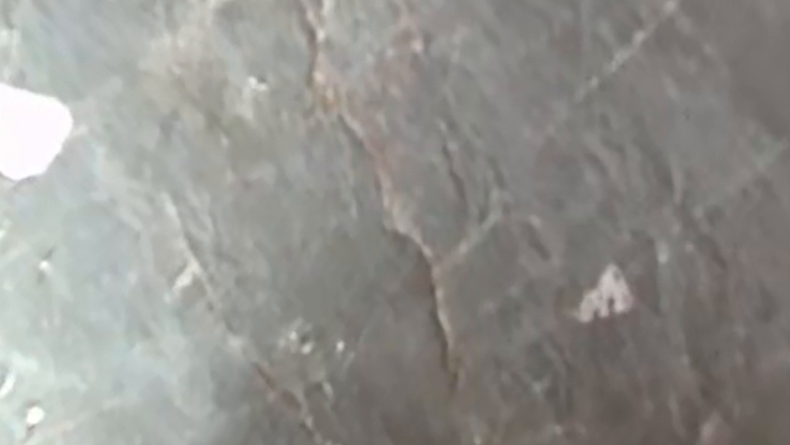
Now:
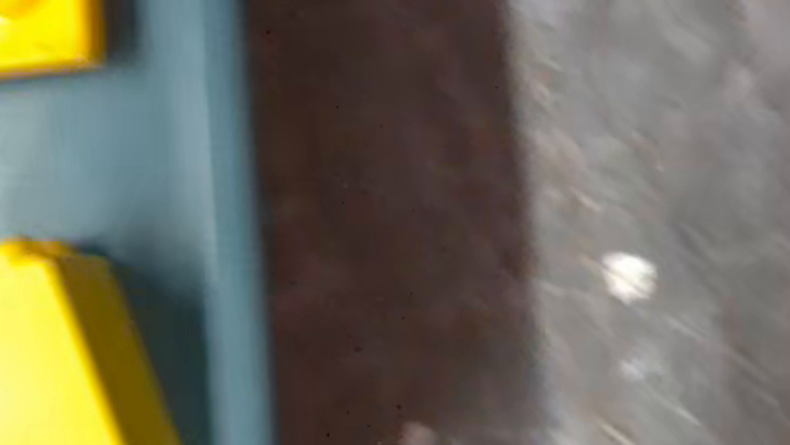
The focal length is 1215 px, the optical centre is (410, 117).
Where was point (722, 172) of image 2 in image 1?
out of view
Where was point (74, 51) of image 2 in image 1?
out of view
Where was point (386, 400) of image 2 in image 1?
out of view
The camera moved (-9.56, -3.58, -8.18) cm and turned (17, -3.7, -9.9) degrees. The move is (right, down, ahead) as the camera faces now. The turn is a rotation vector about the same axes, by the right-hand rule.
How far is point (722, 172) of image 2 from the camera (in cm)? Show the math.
In image 1: out of view, so can't triangulate
Depth ≈ 20.5 cm
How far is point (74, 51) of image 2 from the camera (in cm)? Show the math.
In image 1: out of view, so can't triangulate
Depth ≈ 19.7 cm
